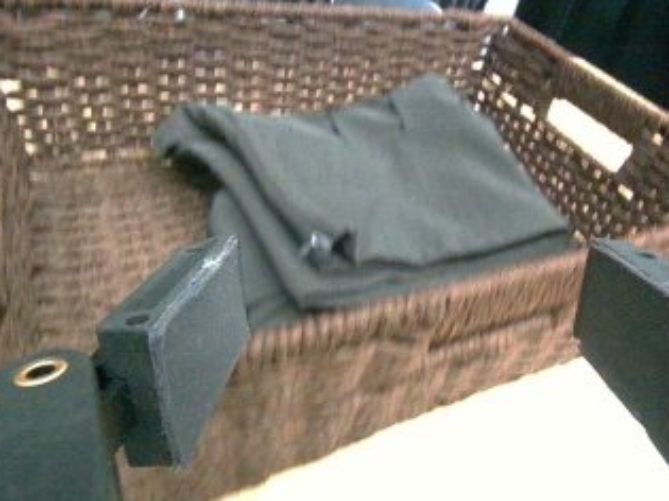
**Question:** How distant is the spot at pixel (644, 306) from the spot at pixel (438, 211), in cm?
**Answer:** 22.0

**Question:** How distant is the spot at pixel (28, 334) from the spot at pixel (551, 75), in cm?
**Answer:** 38.3

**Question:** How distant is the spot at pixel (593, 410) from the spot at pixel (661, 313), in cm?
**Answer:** 22.0

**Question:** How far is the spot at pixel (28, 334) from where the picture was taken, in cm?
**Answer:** 23.7

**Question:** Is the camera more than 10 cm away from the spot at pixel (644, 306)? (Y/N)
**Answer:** N

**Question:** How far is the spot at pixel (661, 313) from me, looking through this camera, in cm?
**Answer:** 7.2

